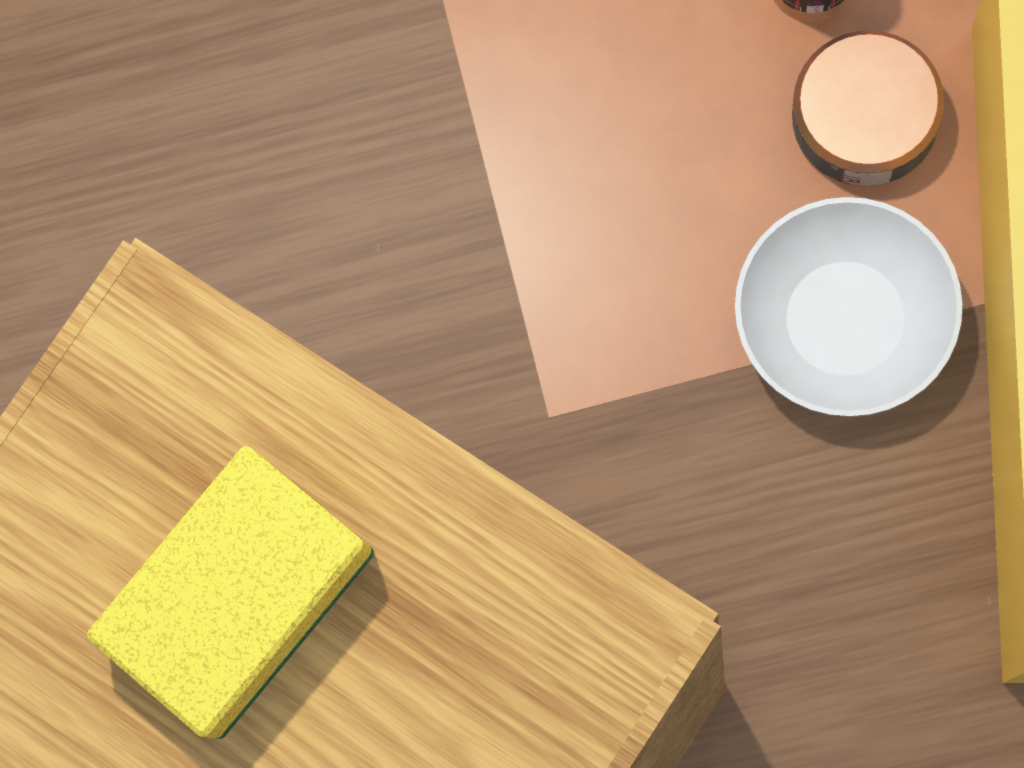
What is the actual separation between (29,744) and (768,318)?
547 mm

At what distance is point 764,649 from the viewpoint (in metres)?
1.191

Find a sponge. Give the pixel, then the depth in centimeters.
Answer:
(230, 594), 79.1 centimeters

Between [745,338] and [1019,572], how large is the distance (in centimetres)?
20.2

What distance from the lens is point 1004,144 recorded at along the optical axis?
1117 millimetres

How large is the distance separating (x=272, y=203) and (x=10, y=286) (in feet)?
0.543

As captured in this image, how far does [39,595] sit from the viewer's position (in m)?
0.828

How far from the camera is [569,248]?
1.248 meters

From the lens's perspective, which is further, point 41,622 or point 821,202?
point 821,202

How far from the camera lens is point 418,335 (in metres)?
1.248

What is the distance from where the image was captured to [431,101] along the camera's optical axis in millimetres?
1276

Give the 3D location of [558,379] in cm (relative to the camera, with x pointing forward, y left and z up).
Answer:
(123.3, -2.7, 0.3)

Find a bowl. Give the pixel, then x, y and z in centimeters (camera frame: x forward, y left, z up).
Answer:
[848, 306], at (122.0, -19.3, 4.4)

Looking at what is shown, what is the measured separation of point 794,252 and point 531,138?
172 millimetres

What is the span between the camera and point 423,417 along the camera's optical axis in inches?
48.72

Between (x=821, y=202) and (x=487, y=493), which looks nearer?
(x=487, y=493)

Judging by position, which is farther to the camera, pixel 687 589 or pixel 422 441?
pixel 687 589

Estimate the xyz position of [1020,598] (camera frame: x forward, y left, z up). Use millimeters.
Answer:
(1094, -261, -110)

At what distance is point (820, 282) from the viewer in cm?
122.5
